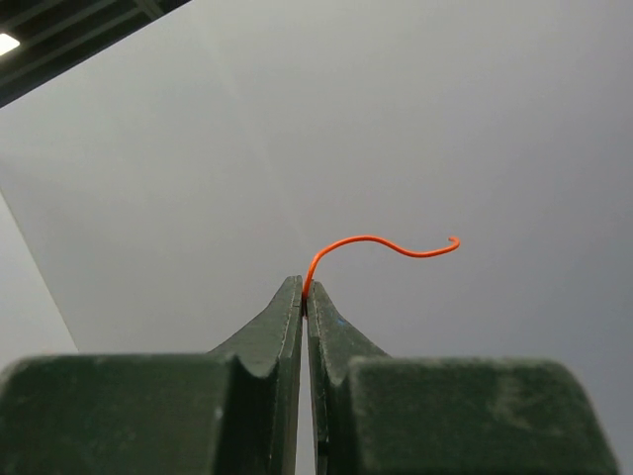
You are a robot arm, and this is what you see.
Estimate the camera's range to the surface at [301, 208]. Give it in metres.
About 0.547 metres
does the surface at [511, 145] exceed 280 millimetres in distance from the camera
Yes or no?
Yes
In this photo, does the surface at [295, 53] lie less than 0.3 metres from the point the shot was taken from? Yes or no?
No
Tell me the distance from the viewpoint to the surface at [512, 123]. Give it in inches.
About 20.4 inches
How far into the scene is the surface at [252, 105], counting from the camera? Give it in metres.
About 0.541 metres
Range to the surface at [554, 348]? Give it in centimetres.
About 54.0 centimetres
